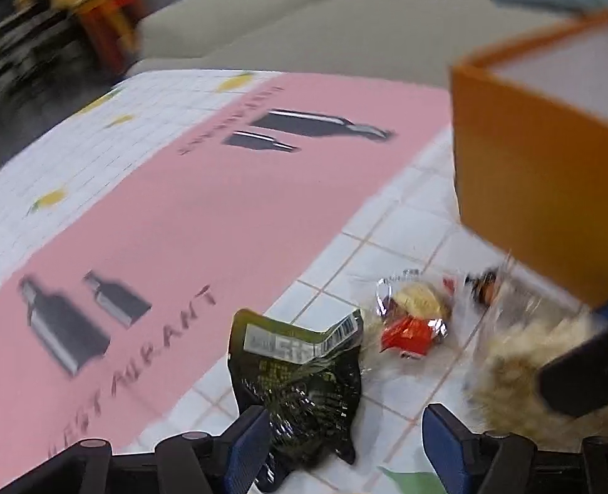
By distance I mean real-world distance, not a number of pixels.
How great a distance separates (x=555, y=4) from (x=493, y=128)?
54.0 cm

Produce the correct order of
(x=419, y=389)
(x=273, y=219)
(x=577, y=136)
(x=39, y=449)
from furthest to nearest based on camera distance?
(x=273, y=219), (x=39, y=449), (x=419, y=389), (x=577, y=136)

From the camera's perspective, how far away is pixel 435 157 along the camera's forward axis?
0.368 meters

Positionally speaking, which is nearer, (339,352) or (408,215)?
(339,352)

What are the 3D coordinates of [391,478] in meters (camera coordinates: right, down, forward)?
(0.038, 0.103, 0.188)

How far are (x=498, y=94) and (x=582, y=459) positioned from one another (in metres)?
0.183

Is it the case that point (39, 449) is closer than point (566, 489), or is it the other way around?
point (566, 489)

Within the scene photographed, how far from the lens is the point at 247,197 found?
0.389m

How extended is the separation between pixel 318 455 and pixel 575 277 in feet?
0.542

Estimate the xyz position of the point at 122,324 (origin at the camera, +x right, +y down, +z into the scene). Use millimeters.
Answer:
(-130, 52, 313)

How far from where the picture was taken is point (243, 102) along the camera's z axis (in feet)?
1.840

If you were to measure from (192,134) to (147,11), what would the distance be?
2.372m

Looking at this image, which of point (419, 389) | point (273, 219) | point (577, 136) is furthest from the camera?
point (273, 219)

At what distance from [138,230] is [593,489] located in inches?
15.62

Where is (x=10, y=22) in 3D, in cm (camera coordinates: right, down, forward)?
(-187.1, -147.2, 228.2)

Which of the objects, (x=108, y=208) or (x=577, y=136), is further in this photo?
(x=108, y=208)

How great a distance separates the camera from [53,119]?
2556mm

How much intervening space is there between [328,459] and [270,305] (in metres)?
0.111

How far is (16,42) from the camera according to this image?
2.676 m

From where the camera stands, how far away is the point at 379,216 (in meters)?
0.326

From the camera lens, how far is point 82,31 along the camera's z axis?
253.1cm

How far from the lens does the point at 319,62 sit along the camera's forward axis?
61.9 centimetres

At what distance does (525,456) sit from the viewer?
0.081 m
